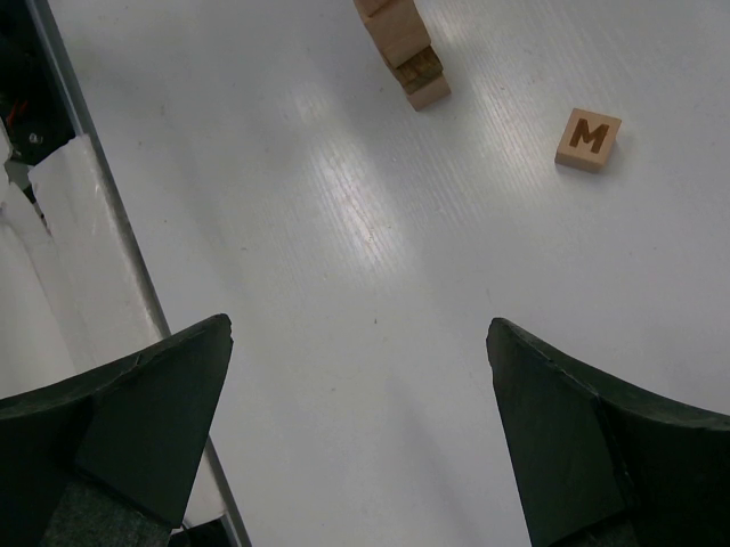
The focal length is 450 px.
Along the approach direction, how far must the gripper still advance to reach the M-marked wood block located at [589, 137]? approx. 162 millimeters
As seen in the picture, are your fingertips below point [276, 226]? yes
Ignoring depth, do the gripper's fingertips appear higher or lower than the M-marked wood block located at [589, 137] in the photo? lower
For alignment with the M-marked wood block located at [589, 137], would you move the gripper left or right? right
